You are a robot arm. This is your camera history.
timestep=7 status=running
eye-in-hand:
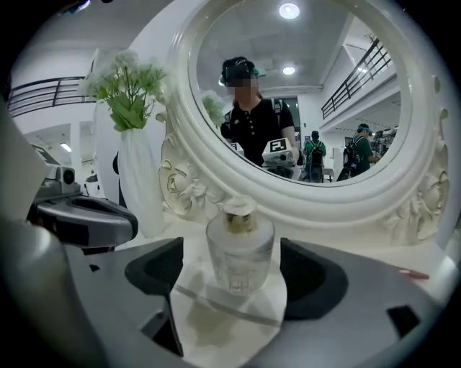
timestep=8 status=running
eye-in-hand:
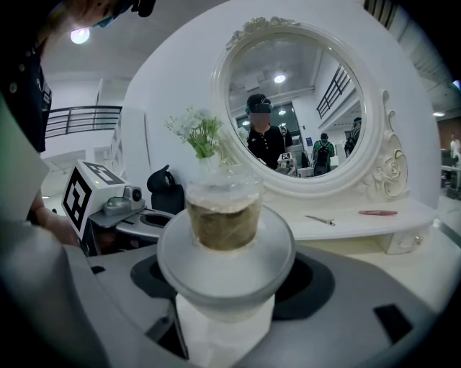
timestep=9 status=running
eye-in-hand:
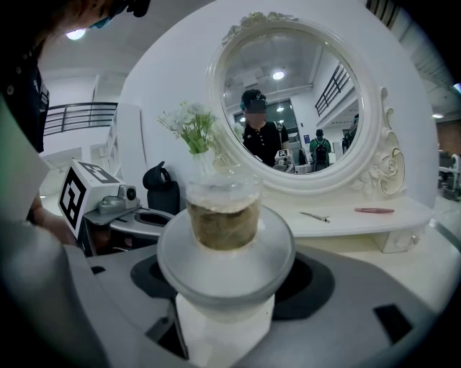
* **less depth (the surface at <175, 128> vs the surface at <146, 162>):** The surface at <175, 128>
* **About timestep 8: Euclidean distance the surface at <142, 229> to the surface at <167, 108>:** 876 millimeters
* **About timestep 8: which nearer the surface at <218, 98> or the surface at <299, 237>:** The surface at <299, 237>
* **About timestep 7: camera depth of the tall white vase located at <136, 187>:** 156 millimeters
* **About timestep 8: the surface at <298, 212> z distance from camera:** 278 millimeters
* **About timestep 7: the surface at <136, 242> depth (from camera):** 166 millimeters
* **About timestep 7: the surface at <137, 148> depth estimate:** 148 millimeters
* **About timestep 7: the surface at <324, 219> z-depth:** 106 millimeters
